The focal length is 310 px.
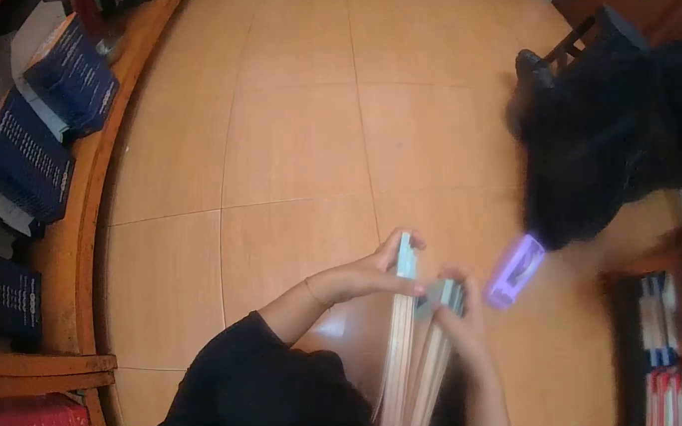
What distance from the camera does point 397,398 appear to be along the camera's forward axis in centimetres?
31.9

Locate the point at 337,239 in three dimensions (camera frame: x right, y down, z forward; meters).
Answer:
(-0.008, 0.065, 0.756)

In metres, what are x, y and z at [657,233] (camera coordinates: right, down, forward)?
(1.082, 0.044, 0.635)

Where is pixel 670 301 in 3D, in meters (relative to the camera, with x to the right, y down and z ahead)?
(0.864, 0.223, 0.426)

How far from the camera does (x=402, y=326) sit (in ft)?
1.151

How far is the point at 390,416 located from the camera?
0.310m

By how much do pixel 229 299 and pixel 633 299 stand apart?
1.131 metres

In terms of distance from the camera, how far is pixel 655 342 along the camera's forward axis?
0.449 metres

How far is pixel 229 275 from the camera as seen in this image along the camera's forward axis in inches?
27.66

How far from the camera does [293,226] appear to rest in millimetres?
757

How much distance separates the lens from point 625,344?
56.4cm

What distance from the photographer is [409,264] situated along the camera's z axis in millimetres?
380

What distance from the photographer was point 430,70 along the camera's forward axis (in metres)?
0.976
